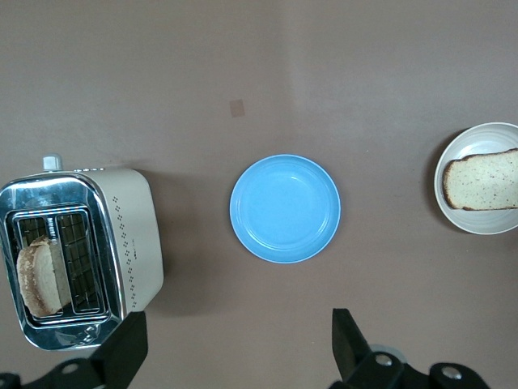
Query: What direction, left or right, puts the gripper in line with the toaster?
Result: left
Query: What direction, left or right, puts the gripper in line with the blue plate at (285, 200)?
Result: right
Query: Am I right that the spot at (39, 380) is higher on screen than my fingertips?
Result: no
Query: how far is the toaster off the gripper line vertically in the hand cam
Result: up 2.1cm
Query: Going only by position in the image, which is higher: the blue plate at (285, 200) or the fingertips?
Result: the blue plate at (285, 200)
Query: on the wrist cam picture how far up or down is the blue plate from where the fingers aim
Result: up 2.1cm
